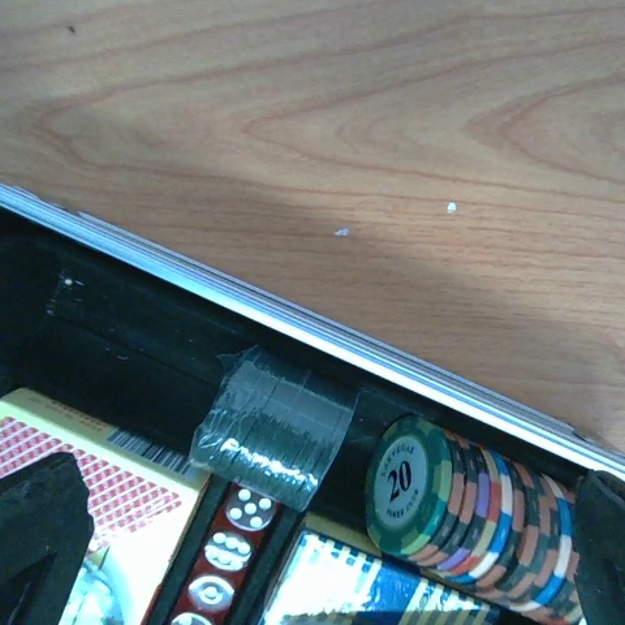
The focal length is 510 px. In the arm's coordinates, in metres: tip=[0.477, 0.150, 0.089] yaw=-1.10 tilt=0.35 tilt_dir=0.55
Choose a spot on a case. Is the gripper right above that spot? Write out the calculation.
Case: pixel (37, 296)
Going straight down, the gripper lands at: (340, 412)
Offset right in the image ≈ -0.093 m
Offset up in the image ≈ 0.029 m
Image right, in the arm's axes = (cos(yaw), sin(yaw)) = (cos(-1.10), sin(-1.10)) = (0.454, -0.891)
Image up, in the arm's axes = (-sin(yaw), cos(yaw)) = (0.891, 0.454)
Move = offset right * image right + offset up * image up = -0.093 * (0.454, -0.891) + 0.029 * (0.891, 0.454) = (-0.016, 0.096) m
New position = tip + move = (0.477, 0.150) + (-0.016, 0.096) = (0.461, 0.246) m
Distance to move = sqrt((-0.016)^2 + 0.096^2) = 0.097 m
Lined up (within 0.02 m)? 0.097 >= 0.02, so no
